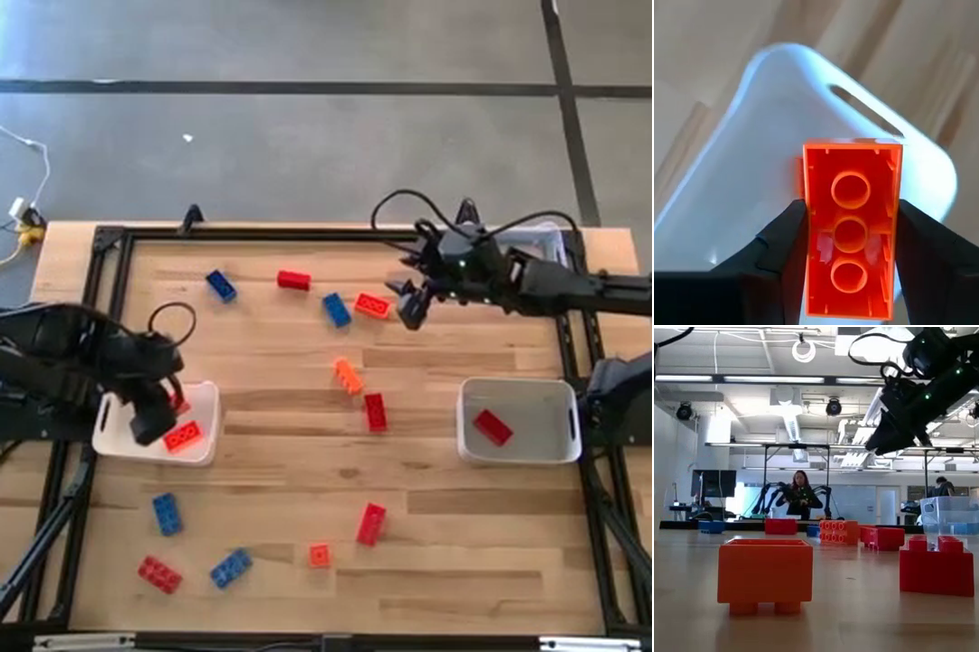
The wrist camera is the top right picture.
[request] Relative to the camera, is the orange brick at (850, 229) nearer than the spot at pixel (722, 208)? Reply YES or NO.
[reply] YES
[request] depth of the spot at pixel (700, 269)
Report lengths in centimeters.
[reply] 21.7 centimeters
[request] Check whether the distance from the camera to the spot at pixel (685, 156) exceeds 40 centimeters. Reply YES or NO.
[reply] NO
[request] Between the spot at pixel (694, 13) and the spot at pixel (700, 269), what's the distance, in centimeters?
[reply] 18.3 centimeters
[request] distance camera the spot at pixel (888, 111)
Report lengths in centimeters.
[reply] 16.2 centimeters
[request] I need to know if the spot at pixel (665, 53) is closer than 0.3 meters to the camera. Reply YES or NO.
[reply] YES
